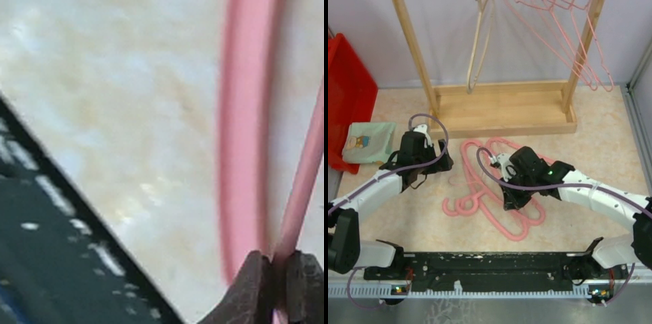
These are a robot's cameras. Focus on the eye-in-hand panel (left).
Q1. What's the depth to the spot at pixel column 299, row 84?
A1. Around 0.204 metres

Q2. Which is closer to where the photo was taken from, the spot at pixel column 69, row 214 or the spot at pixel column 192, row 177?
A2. The spot at pixel column 192, row 177

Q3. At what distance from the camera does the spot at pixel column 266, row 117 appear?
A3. Around 0.211 metres

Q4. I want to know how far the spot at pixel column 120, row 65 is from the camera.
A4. Around 0.240 metres

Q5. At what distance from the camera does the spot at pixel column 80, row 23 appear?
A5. Around 0.243 metres

